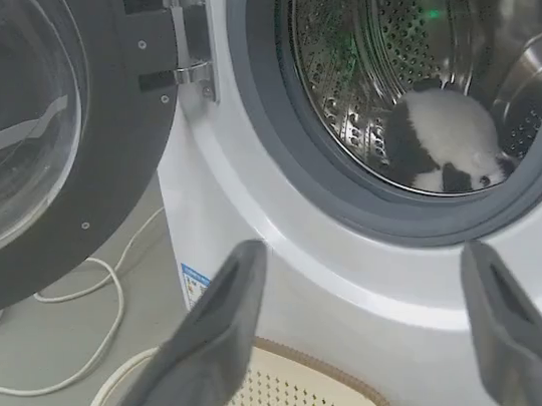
the depth at pixel 89,135?
Options: 0.49 m | 0.26 m | 0.94 m
Answer: 0.49 m
the depth at pixel 91,115?
Options: 0.23 m | 0.49 m
Answer: 0.49 m
the depth at pixel 134,232?
Options: 0.62 m | 1.08 m
Answer: 1.08 m
the depth at pixel 204,0?
Options: 0.86 m | 2.59 m | 0.50 m | 1.49 m
Answer: 0.50 m
the depth at pixel 112,364?
Options: 0.51 m | 0.77 m
Answer: 0.77 m
the depth at pixel 25,246?
Options: 0.14 m | 0.96 m | 0.26 m | 0.50 m
Answer: 0.50 m
